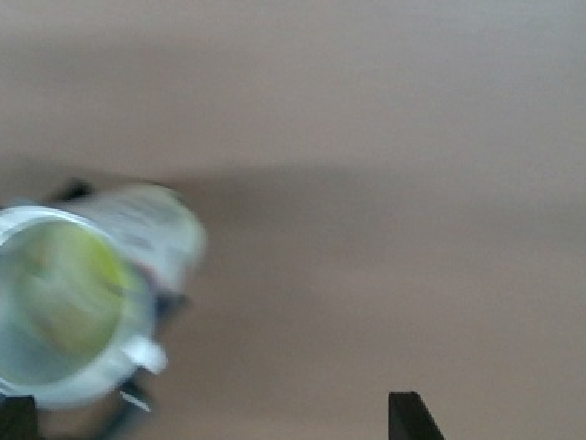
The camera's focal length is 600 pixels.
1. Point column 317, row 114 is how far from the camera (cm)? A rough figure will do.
40 cm
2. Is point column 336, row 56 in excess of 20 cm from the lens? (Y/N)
Y
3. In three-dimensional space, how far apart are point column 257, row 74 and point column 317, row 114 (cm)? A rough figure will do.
5 cm
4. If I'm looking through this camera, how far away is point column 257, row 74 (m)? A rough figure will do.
0.39 m
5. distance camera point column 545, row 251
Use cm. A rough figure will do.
44 cm
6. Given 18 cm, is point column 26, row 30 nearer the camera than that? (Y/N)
N
